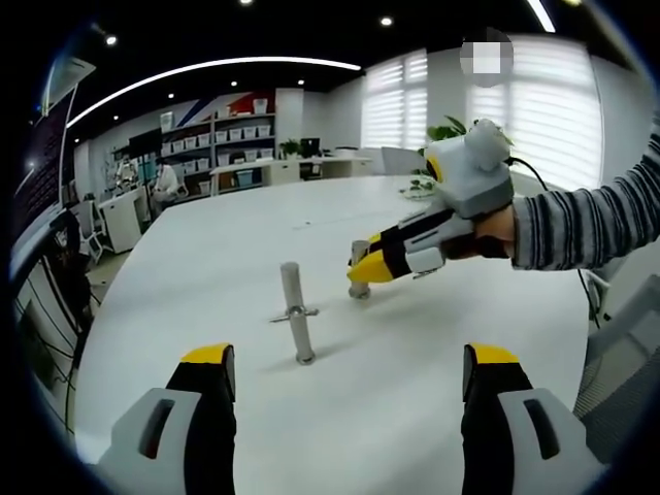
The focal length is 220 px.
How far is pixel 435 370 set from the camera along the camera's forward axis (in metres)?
0.170

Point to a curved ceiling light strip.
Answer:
[206,65]

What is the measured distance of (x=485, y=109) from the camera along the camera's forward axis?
1698 mm

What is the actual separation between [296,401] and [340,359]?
0.196 feet

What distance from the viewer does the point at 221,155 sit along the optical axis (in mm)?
3819

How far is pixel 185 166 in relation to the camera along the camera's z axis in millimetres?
3499

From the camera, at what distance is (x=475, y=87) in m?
1.660

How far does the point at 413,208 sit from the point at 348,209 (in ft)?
0.669

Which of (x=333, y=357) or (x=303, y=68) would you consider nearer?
(x=333, y=357)

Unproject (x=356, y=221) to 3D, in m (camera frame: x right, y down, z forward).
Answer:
(0.030, -0.075, 0.525)

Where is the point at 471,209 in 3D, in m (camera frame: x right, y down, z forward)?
(0.102, -0.034, 0.152)

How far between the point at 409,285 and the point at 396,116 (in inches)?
139.45

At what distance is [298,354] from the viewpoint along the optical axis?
0.179 metres

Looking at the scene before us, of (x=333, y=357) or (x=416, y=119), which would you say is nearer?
(x=333, y=357)

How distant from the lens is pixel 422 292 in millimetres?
280

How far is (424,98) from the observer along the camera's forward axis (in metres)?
2.386

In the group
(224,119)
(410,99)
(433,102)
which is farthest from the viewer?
(224,119)

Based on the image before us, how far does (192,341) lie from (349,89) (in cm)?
514.5
